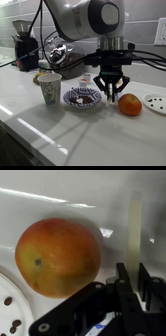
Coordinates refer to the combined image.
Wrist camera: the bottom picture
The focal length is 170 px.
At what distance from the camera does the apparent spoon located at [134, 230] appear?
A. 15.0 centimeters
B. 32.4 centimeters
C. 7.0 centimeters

A. 15.0 centimeters

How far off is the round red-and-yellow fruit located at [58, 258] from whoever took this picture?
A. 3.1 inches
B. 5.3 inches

B. 5.3 inches

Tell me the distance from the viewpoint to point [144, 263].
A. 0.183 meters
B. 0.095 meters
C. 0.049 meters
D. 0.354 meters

A. 0.183 meters

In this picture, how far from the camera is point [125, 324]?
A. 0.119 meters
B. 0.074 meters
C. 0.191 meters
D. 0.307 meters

B. 0.074 meters

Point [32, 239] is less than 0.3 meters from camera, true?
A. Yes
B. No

A. Yes

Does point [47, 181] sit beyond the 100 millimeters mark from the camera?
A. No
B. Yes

B. Yes

